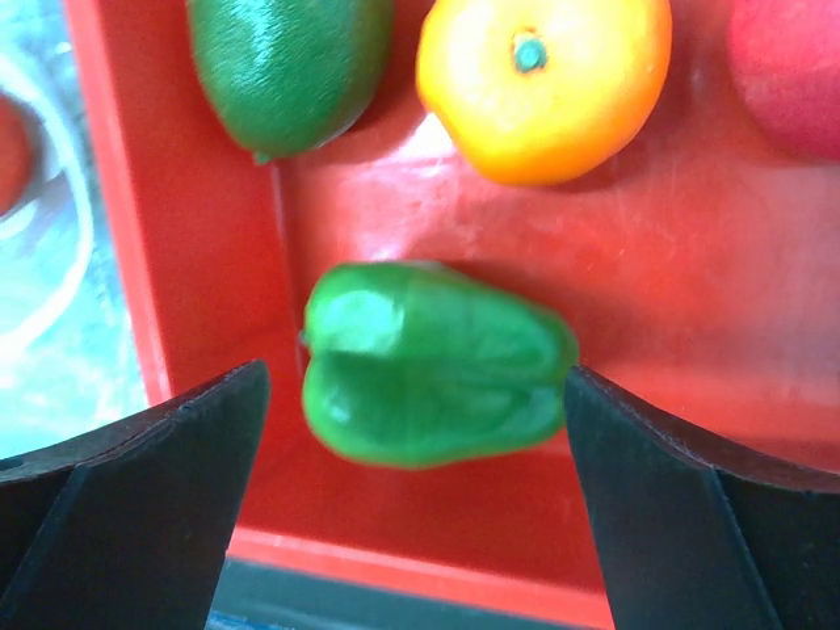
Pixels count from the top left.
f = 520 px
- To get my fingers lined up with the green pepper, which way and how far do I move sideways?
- The arm's lateral step to align the jaws with the green pepper is 0.8 centimeters right.
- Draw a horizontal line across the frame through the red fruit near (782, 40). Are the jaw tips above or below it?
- The jaw tips appear below the red fruit near (782, 40) in the frame.
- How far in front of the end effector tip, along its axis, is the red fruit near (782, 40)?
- Measured along the approach axis, the fingertips are short of the red fruit near (782, 40) by 5.5 centimeters.
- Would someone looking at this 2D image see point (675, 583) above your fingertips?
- No.
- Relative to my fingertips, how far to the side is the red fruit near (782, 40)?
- The left-right offset of the red fruit near (782, 40) with respect to the end effector is 9.4 centimeters right.
